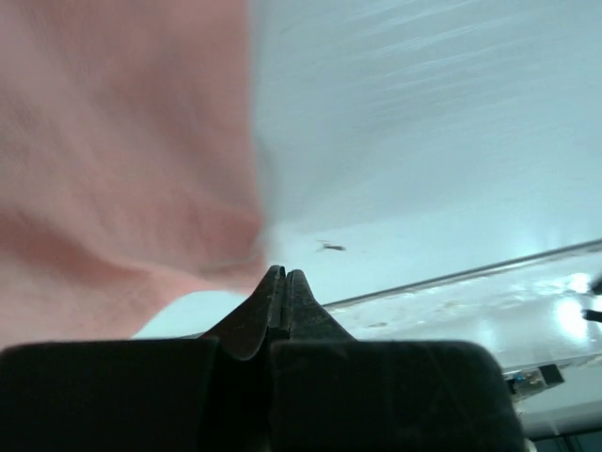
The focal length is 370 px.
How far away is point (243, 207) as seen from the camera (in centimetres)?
14.3

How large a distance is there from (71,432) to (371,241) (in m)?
0.161

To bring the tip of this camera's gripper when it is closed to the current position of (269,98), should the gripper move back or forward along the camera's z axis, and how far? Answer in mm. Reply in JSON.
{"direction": "back", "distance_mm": 48}

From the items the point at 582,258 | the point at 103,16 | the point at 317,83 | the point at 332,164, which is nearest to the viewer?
the point at 103,16

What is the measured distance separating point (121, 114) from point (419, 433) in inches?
4.05

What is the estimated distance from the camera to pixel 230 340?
0.075m

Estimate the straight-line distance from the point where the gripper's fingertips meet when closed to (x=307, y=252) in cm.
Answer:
3.4

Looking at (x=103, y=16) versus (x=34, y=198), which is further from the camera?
(x=34, y=198)

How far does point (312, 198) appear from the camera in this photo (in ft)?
0.472

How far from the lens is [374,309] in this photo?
0.867ft

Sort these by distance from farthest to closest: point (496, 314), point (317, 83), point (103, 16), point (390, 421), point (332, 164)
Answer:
1. point (496, 314)
2. point (332, 164)
3. point (317, 83)
4. point (103, 16)
5. point (390, 421)

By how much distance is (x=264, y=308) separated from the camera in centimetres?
9.7

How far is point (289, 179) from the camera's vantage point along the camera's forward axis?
0.132m

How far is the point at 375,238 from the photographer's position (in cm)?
17.9

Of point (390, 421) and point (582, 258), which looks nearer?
point (390, 421)

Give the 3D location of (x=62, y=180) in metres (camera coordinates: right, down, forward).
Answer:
(-0.074, -0.016, 0.111)

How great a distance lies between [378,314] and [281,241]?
0.445ft

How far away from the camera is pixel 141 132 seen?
0.105 metres

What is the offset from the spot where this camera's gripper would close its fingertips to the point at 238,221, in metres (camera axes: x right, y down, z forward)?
(-0.021, -0.020, 0.000)

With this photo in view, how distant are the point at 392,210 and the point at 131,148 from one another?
10.5 cm

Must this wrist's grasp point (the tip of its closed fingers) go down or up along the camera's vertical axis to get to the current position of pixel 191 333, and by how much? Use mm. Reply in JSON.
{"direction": "down", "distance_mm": 56}

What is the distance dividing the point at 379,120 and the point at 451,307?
212 millimetres

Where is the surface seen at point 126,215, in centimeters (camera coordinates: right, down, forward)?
(-6.3, -0.6, 13.0)

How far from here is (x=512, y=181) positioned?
154mm

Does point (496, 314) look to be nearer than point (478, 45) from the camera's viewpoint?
No

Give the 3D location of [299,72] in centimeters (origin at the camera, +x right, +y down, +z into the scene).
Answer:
(-0.1, -4.1, 9.6)

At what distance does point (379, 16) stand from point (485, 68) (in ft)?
0.124
